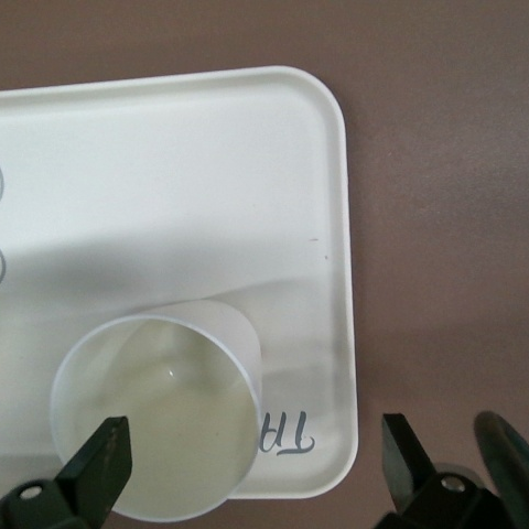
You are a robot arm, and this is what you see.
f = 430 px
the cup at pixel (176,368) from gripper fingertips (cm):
8.0
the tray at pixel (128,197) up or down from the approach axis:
up
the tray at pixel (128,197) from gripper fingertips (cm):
13.5
